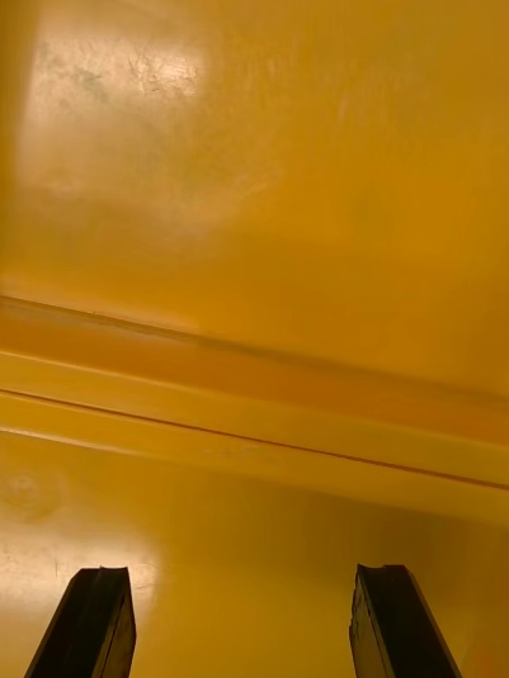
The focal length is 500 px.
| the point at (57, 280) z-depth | 23.0 centimetres |
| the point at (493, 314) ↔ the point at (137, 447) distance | 17.5 centimetres |
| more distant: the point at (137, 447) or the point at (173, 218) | the point at (173, 218) |
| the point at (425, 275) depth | 23.4 centimetres |
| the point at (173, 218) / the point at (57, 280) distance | 6.1 centimetres |
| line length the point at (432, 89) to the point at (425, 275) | 8.1 centimetres |
